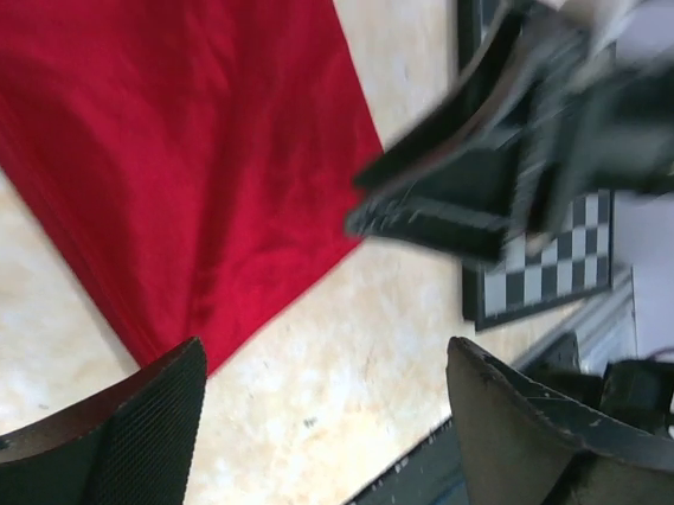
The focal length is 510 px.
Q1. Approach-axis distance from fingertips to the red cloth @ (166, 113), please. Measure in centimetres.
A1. The forward distance from the fingertips along the gripper's pointing direction to the red cloth @ (166, 113) is 17.0 cm.

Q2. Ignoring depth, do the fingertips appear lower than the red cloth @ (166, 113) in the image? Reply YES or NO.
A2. YES.

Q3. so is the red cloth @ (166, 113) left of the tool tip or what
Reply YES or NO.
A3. YES

